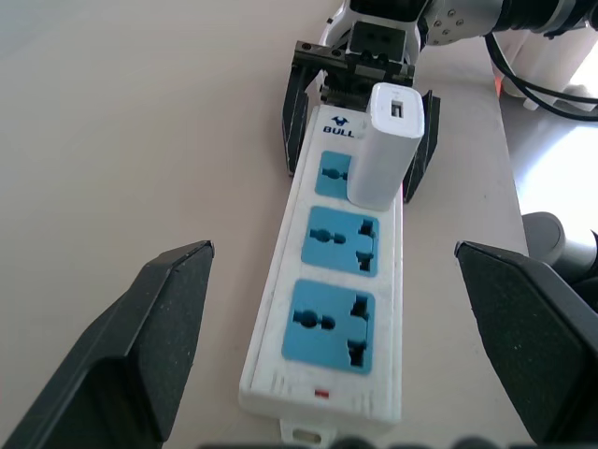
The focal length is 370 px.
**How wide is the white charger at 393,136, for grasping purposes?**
22 mm

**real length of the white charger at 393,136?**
56 mm

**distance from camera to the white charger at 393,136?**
143 mm

